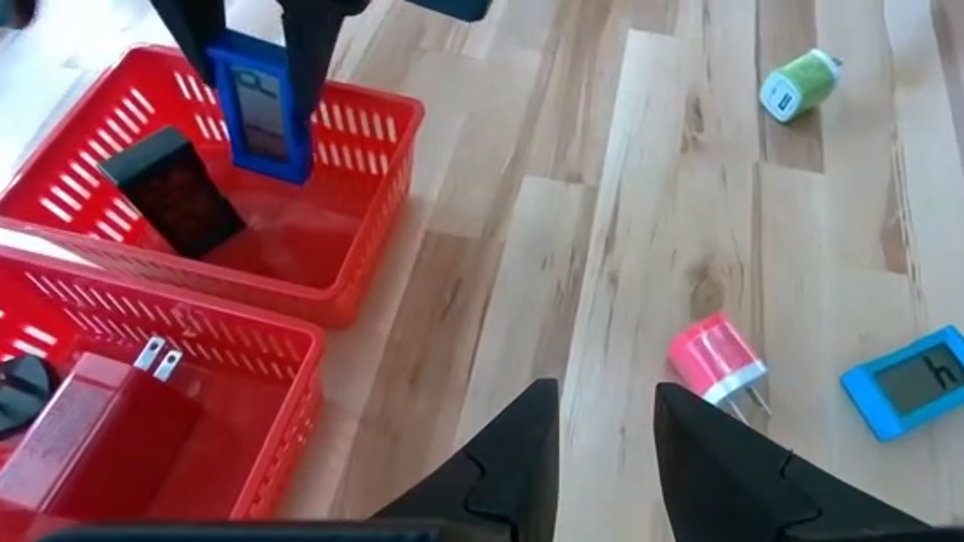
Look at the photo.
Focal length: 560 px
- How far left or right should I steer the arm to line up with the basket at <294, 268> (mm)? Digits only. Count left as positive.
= 143
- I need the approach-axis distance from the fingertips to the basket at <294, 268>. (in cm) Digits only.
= 18.0
